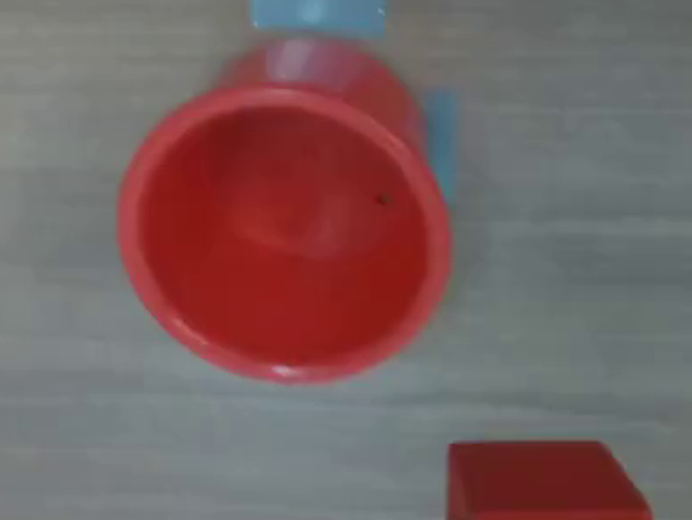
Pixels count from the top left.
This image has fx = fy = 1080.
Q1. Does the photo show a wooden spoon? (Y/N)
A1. N

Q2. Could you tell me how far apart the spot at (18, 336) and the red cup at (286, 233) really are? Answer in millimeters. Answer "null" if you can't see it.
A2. 122 millimeters

